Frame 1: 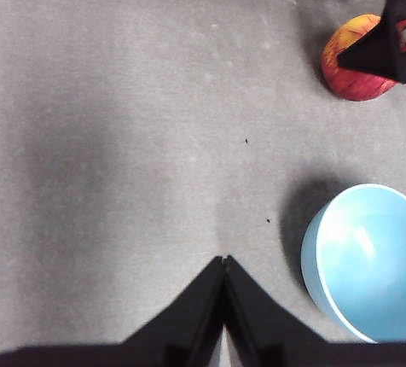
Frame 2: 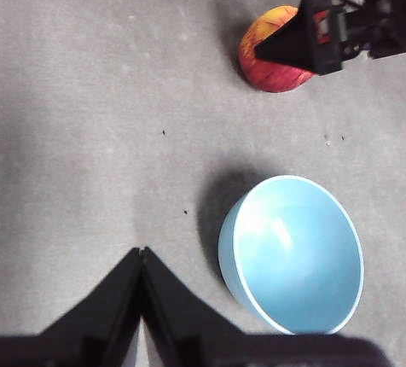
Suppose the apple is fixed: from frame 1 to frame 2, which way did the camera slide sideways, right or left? Right
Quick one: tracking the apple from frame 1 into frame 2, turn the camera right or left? Left
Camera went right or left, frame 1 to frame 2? Right
